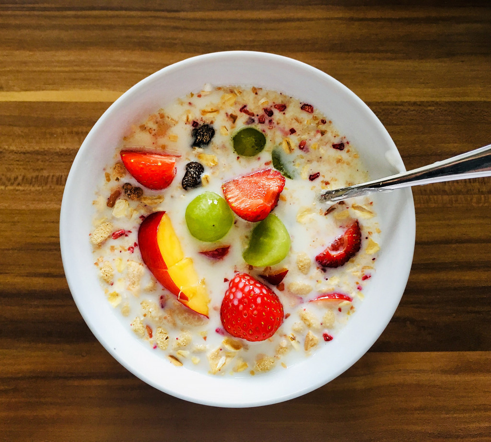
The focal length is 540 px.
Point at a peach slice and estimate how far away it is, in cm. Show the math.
Position in the image: (171, 262)
Opposite edges: (145, 218), (206, 317)
Apparent size = √((206 - 145)² + (317 - 218)²) = 116 px
Physical size ≈ 5.2 cm
Depth = focal length · physical size / apparent size = 540 · 5.2 / 116 = 24.2 cm
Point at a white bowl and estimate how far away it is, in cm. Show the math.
Position in the image: (386, 210)
Opposite edges: (224, 404), (253, 53)
Apparent size = √((253 - 224)² + (404 - 53)²) = 352 px
Physical size ≈ 15.6 cm
Depth = focal length · physical size / apparent size = 540 · 15.6 / 352 = 23.9 cm
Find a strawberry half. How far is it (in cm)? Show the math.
Position in the image: (250, 309)
Opposite edges: (231, 279), (268, 337)
Apparent size = √((268 - 231)² + (337 - 279)²) = 69 px
Physical size ≈ 3.1 cm
Depth = focal length · physical size / apparent size = 540 · 3.1 / 69 = 24.3 cm
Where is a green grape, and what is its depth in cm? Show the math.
Position in the image: (267, 243)
Opposite edges: (254, 265), (280, 220)
Apparent size = √((280 - 254)² + (265 - 220)²) = 52 px
Physical size ≈ 2.3 cm
Depth = focal length · physical size / apparent size = 540 · 2.3 / 52 = 23.9 cm
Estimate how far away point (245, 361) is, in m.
0.26
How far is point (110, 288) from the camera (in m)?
0.25
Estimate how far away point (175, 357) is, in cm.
25.4
